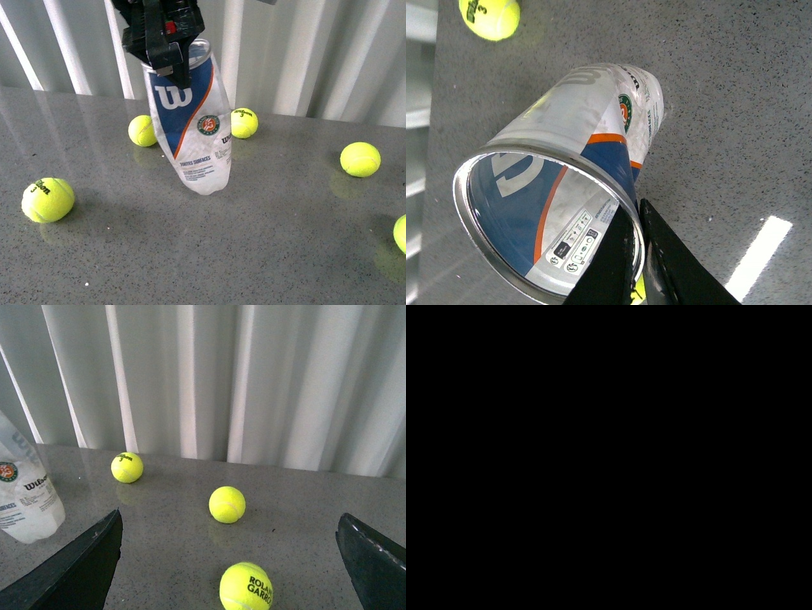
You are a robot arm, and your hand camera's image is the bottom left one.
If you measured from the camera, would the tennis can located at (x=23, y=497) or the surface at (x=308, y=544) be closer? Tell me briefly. I'd say the tennis can located at (x=23, y=497).
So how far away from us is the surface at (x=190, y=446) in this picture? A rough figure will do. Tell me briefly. Looks like 27 inches.
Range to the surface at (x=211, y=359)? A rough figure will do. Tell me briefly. About 22 inches.
